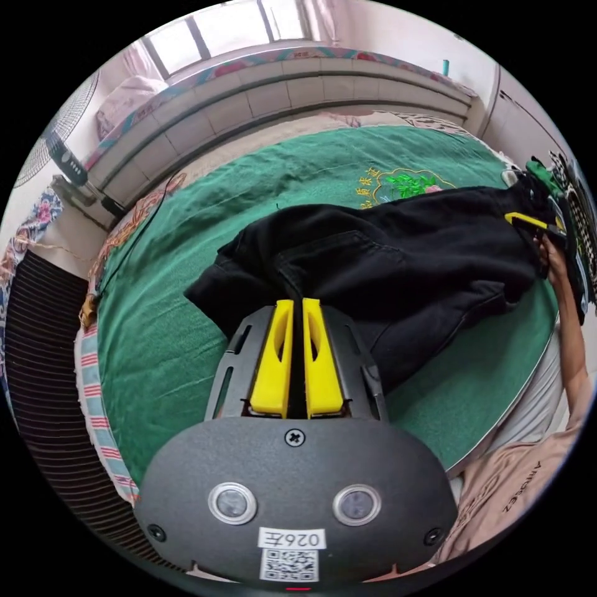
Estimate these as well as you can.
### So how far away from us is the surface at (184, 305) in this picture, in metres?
About 0.389 metres

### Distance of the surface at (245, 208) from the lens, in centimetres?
About 45.5 centimetres

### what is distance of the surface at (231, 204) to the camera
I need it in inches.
About 17.8 inches

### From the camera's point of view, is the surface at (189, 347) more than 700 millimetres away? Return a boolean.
False

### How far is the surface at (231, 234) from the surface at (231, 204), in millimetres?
About 116 millimetres

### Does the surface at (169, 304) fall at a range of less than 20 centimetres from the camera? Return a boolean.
False

